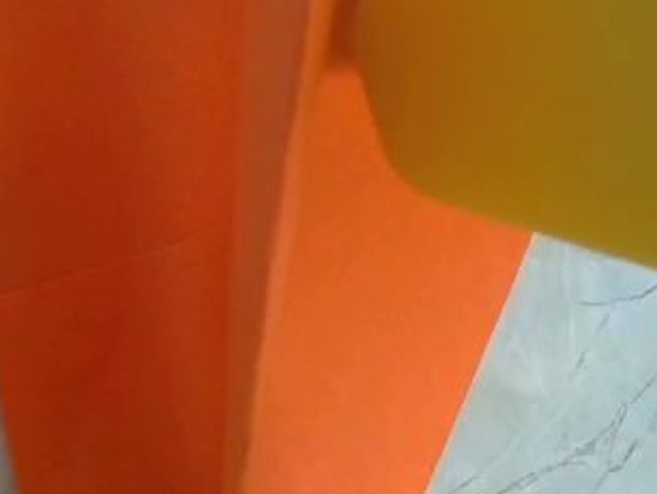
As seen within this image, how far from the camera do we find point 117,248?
9.6cm

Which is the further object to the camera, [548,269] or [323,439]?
[548,269]

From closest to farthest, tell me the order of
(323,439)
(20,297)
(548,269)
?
(20,297), (323,439), (548,269)

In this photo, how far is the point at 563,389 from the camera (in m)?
0.135

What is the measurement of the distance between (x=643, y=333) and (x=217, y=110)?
3.29 inches

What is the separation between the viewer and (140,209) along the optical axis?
0.098 metres

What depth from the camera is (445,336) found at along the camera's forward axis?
0.401 ft

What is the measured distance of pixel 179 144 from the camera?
0.102 meters

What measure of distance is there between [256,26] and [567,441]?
0.256 feet

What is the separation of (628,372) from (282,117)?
0.074 m

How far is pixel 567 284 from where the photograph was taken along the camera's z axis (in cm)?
13.8

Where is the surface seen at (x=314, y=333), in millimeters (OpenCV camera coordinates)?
(-2, 11, 110)

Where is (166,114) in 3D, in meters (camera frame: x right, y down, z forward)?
(-0.020, -0.016, 0.101)

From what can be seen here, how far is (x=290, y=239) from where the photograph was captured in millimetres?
110

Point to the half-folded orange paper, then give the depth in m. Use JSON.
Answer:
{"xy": [106, 39], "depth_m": 0.098}

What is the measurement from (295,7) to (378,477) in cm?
6.4

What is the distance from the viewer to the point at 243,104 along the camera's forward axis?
0.351 feet

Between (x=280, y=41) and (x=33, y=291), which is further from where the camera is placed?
(x=280, y=41)
